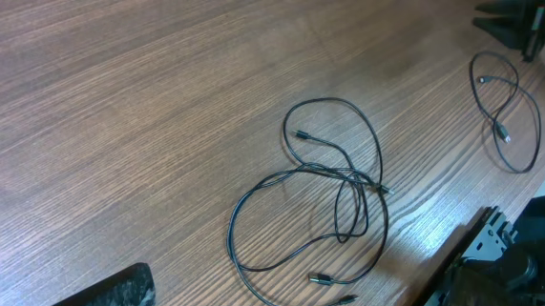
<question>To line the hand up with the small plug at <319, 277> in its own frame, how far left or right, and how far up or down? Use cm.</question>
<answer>1.7 centimetres right; 23.2 centimetres down.</answer>
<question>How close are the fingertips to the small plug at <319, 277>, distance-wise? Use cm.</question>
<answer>33.0 centimetres.</answer>
